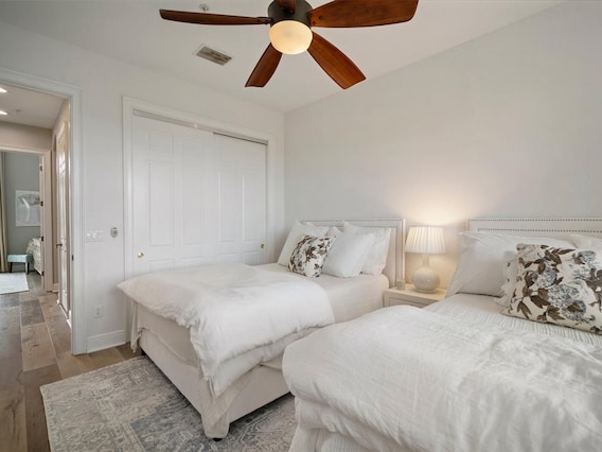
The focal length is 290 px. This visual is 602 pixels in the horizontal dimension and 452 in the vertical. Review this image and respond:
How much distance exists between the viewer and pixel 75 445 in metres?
1.56

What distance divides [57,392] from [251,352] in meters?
1.49

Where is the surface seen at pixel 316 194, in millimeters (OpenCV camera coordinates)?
(198, -391, 3665)

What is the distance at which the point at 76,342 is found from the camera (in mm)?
2596

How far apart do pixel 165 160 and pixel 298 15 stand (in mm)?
2147

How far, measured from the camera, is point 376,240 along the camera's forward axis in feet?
9.11

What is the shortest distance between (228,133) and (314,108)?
1107 mm

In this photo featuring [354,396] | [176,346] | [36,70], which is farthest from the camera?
[36,70]

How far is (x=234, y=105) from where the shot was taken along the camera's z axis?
357 centimetres

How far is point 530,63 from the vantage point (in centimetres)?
209

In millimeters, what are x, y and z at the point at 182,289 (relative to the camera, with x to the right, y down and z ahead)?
(-745, 399, 1882)

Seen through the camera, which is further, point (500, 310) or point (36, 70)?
point (36, 70)

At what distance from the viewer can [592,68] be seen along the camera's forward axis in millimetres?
1847

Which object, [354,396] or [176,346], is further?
[176,346]

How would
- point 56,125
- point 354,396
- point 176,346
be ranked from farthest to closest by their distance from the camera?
1. point 56,125
2. point 176,346
3. point 354,396

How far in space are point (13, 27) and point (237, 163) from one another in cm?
209

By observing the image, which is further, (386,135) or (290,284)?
(386,135)

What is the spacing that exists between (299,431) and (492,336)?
0.79m

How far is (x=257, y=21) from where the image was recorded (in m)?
1.55

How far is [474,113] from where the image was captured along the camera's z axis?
2.37m

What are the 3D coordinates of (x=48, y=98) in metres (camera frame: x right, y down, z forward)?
(-2.81, -1.42, 3.36)

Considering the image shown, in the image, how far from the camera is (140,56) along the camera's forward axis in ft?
8.88

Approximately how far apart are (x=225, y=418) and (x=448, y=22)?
3026mm
